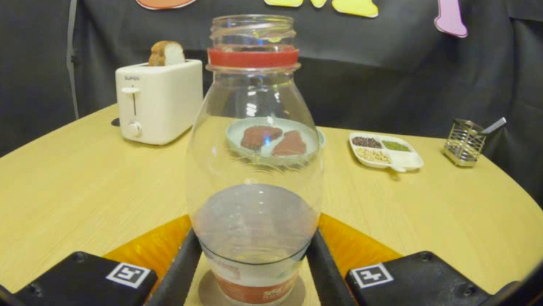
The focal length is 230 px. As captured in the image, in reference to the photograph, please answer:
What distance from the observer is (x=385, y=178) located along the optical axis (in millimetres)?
375

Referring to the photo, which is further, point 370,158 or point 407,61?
point 407,61

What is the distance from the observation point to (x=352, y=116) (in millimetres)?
672

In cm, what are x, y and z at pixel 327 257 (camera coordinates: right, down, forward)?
(2.8, 5.9, 9.9)

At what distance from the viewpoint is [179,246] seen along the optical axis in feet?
0.347

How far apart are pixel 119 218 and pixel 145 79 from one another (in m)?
0.271

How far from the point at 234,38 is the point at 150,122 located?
1.235 feet

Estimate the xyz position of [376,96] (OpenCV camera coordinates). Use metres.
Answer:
(0.322, -0.182, 0.638)

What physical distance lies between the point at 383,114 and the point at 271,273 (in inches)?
27.00

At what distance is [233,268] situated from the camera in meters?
0.111

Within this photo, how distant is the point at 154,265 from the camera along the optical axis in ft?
0.281

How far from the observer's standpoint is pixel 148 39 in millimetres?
564

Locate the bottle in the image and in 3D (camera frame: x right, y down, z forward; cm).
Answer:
(253,158), at (-0.7, 0.2, 8.6)

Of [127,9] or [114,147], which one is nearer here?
[114,147]

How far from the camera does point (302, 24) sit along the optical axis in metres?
0.550

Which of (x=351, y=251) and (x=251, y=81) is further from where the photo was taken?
(x=351, y=251)

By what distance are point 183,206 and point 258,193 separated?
0.226 metres

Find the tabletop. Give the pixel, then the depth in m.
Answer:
(73, 195), 0.237 m

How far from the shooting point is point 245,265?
107 mm
